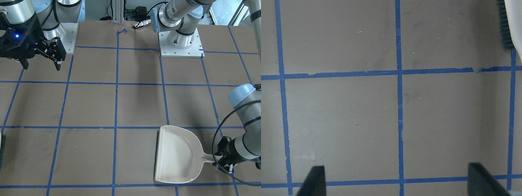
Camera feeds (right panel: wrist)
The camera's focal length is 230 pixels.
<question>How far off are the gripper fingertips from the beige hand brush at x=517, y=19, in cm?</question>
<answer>Roughly 39.6 centimetres.</answer>
